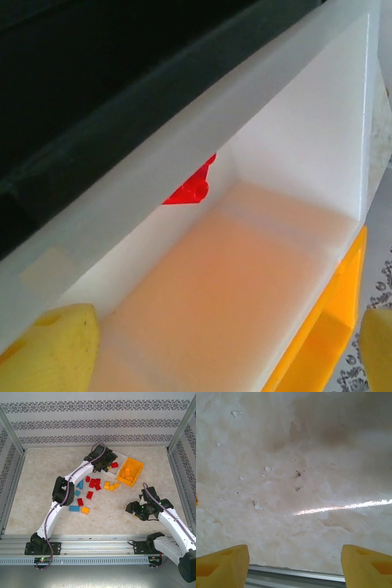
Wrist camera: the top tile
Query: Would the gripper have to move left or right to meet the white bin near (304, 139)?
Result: Right.
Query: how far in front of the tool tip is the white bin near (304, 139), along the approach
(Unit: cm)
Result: 8.8 centimeters.
